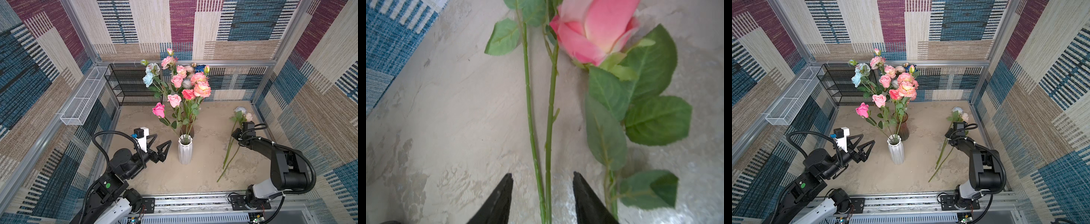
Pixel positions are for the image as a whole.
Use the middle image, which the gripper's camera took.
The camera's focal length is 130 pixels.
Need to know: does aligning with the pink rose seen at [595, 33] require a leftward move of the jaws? no
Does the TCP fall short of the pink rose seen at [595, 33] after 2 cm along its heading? yes
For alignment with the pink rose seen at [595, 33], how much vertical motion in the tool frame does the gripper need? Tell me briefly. Roughly 9.4 cm up.
